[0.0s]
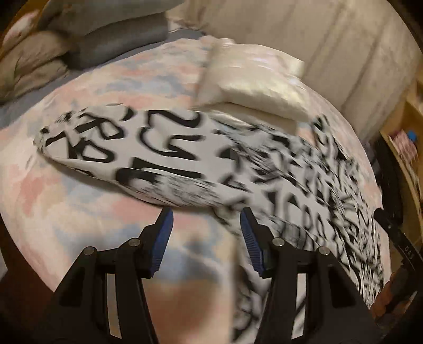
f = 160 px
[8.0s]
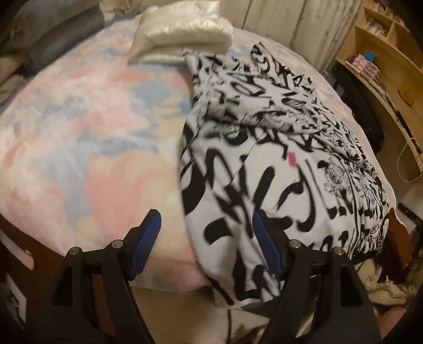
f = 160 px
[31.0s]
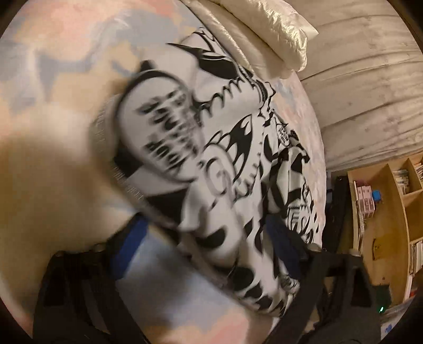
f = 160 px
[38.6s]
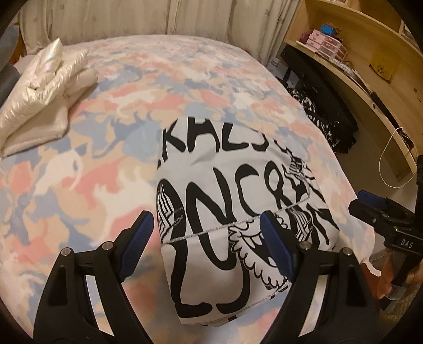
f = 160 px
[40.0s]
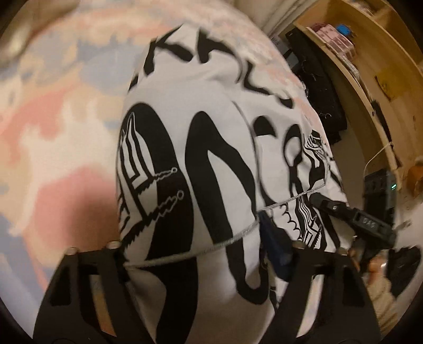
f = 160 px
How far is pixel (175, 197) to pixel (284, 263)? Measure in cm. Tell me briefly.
Somewhere around 6 cm.

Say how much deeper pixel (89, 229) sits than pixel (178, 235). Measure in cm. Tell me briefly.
3 cm, approximately.

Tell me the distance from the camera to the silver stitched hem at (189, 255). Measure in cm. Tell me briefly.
Somewhere near 6 cm.

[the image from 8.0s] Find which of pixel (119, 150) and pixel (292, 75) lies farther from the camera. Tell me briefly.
Probably pixel (292, 75).

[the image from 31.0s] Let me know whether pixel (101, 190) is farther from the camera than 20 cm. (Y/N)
N

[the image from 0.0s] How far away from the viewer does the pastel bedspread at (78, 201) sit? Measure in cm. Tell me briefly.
Roughly 15 cm.

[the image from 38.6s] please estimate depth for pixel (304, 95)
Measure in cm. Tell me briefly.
Its depth is about 90 cm.

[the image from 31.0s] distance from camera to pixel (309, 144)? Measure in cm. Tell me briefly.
It's about 62 cm away.

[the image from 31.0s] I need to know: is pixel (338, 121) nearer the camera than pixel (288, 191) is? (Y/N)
N

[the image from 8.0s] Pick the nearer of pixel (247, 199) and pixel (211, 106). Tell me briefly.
Pixel (247, 199) is nearer the lens.

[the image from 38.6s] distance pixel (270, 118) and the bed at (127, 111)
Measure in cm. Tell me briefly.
That's roughly 42 cm.

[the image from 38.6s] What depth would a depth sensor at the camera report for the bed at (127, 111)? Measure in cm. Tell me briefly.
Depth: 33 cm.

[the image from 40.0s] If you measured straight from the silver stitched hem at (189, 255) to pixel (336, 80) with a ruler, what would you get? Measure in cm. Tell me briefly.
Around 124 cm.

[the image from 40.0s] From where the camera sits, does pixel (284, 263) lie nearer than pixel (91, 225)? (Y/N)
Y

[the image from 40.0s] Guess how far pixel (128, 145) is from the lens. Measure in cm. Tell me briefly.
8 cm or so.

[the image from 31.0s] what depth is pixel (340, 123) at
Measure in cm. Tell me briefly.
I'd say 110 cm.

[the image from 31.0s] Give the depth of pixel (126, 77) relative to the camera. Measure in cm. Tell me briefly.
The depth is 9 cm.

